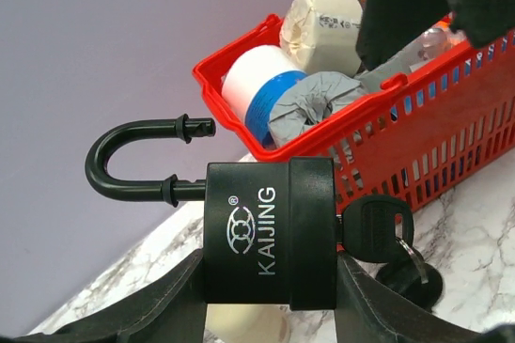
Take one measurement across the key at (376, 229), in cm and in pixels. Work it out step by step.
Actual size: about 2.6 cm
Endpoints: (376, 194), (376, 262)
Size in the image = 262 - 194 = 68 px
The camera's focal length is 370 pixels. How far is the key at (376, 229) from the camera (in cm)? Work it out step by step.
Distance from the camera = focal length * actual size / size in the image = 370 * 2.6 / 68 = 14.1 cm
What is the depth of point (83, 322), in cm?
7.9
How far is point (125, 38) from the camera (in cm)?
57.8
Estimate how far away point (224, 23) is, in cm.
65.9
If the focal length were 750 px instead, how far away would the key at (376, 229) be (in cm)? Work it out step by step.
Distance from the camera = focal length * actual size / size in the image = 750 * 2.6 / 68 = 28.7 cm
